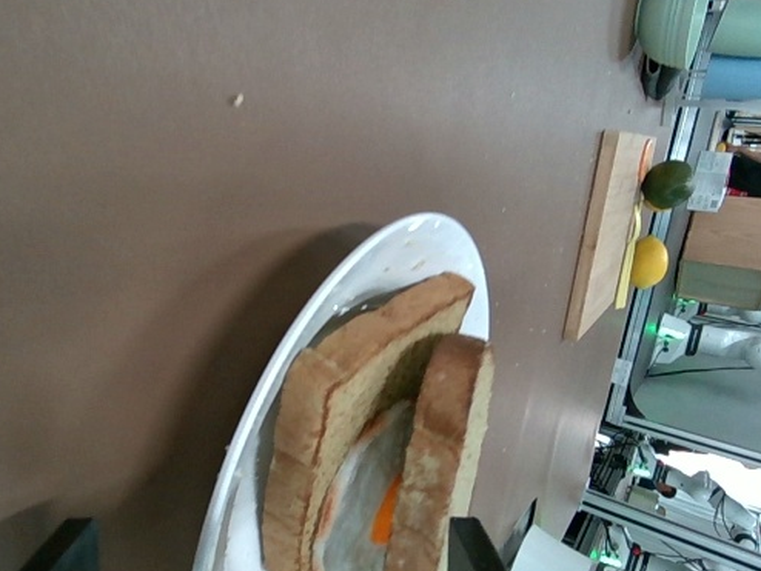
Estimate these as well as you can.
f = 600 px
> fingertips—the plate at [238, 547] distance?
Approx. 6.0 cm
> How far is the fried egg at [355, 511] from where the picture was taken?
Approx. 23.2 cm
> Should the TCP slide left or right to align with the fried egg at [355, 511]?
Right
